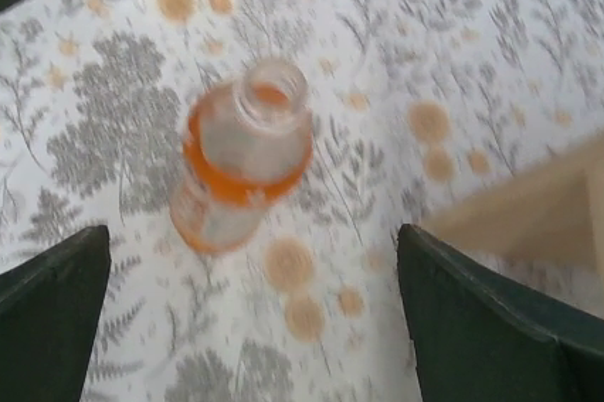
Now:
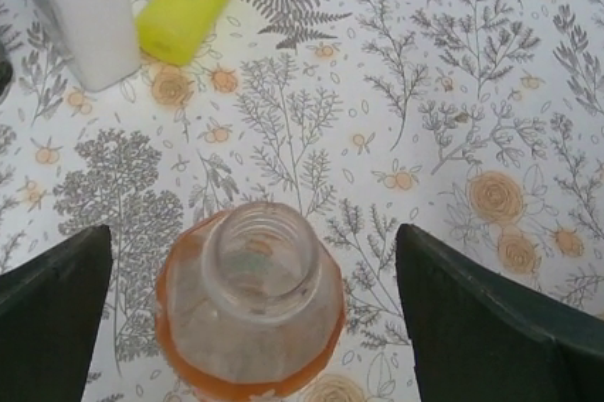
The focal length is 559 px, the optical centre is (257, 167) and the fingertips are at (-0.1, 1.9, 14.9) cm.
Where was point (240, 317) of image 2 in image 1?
[253, 127]
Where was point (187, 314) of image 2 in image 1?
[213, 133]
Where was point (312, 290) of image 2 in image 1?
[300, 121]
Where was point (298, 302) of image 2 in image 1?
[291, 123]
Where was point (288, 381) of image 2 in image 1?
[271, 184]
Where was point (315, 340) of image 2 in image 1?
[293, 160]
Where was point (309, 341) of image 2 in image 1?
[290, 160]
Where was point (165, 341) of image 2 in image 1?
[194, 159]
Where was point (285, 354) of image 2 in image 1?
[273, 163]
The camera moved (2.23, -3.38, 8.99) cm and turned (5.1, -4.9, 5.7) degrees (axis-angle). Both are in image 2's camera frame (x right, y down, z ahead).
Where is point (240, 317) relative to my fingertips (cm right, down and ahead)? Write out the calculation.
In image 1: (253, 127)
Lens distortion: small
Without the rotation = (253, 127) rotated by (-5.1, 4.9, -5.7) degrees = (299, 175)
Parallax in y = 175 - 317 = -142 px
Pixels from centre = 175 - 167 = 8 px
Depth = (focal length * move down - pixels from centre * move ahead) / parallax = (559 * (-3.38) - 8 * 8.99) / (-142) = (-1889.42 - 71.92) / (-142) = -1961.34 / (-142) = 13.8 cm
Right of the camera = (x - centre x) * depth / focal length = (240 - 257) * 13.8 / 559 = -0.4 cm
Down from the camera = (y - centre y) * depth / focal length = (317 - 167) * 13.8 / 559 = 3.7 cm
From the fingertips = (right, down, depth) - fingertips = (-0.4, 3.7, 13.8) - (-0.1, 1.9, 14.9) = (-0.3, 1.8, -1.1) cm
Between the fingers? yes
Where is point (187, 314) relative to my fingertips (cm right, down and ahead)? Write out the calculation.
In image 1: (213, 133)
Lens distortion: small
Without the rotation = (213, 133) rotated by (-5.1, 4.9, -5.7) degrees = (260, 185)
Parallax in y = 185 - 314 = -129 px
Pixels from centre = 185 - 167 = 18 px
Depth = (focal length * move down - pixels from centre * move ahead) / parallax = (559 * (-3.38) - 18 * 8.99) / (-129) = (-1889.42 - 161.82) / (-129) = -2051.24 / (-129) = 15.9 cm
Right of the camera = (x - centre x) * depth / focal length = (187 - 257) * 15.9 / 559 = -2.0 cm
Down from the camera = (y - centre y) * depth / focal length = (314 - 167) * 15.9 / 559 = 4.2 cm
From the fingertips = (right, down, depth) - fingertips = (-2.0, 4.2, 15.9) - (-0.1, 1.9, 14.9) = (-1.9, 2.3, 1.0) cm
Between the fingers? no
